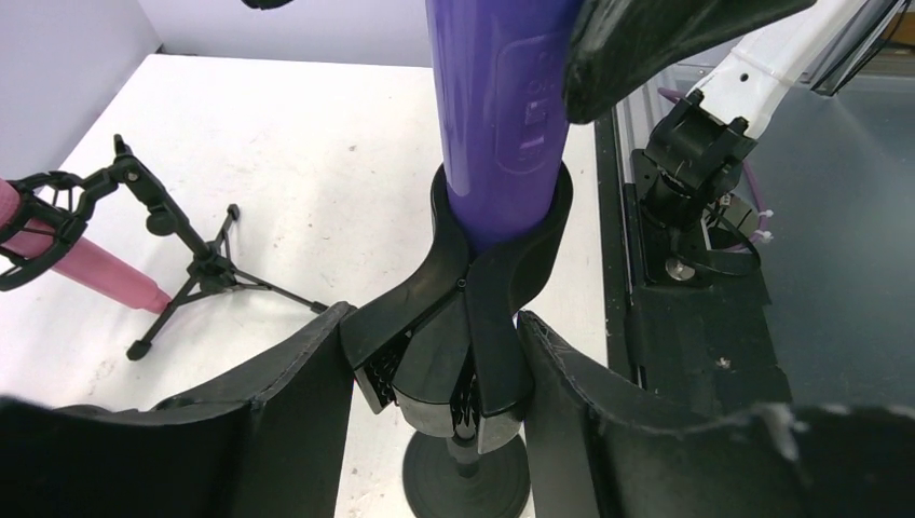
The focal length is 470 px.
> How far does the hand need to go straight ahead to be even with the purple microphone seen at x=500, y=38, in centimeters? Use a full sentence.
Only counting the approach direction, the purple microphone seen at x=500, y=38 is forward of the fingertip plane by 1.0 cm.
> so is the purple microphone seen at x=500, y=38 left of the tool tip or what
nope
